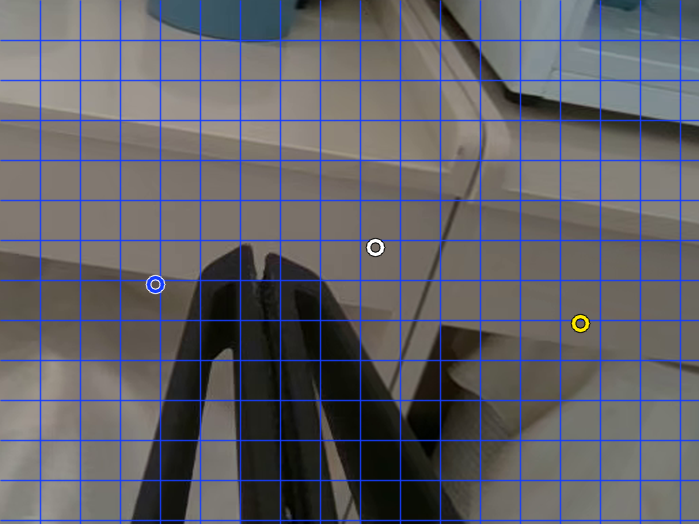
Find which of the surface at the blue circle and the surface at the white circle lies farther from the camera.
Looking at the surface at the blue circle and the surface at the white circle, the one further back is the surface at the blue circle.
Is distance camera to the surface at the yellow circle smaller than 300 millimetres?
No.
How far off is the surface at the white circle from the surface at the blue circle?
Taking depth into account, the surface at the blue circle and the surface at the white circle are 322 millimetres apart.
